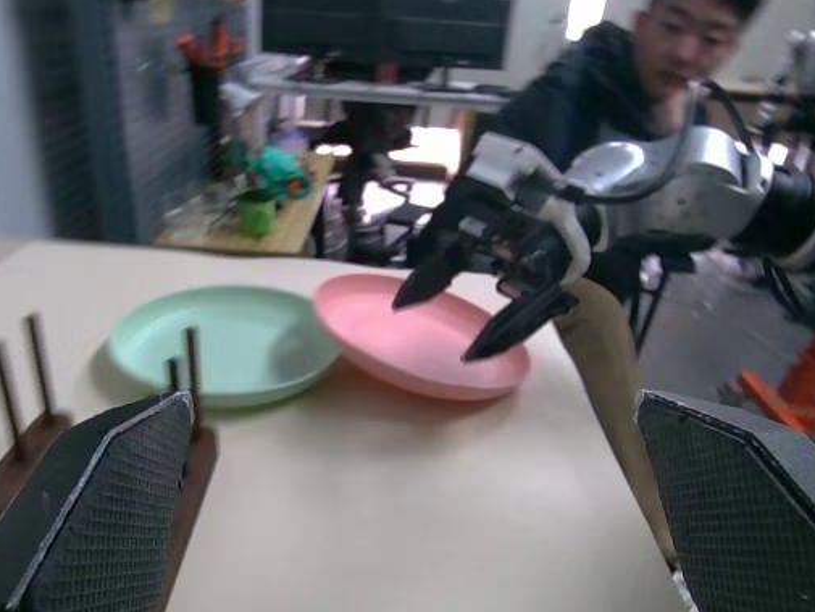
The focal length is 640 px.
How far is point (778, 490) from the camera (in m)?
0.070
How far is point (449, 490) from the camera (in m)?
0.393
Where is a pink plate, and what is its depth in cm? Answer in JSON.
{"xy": [410, 347], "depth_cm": 53.4}
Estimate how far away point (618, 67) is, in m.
0.908
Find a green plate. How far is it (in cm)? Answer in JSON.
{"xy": [263, 343], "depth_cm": 53.4}
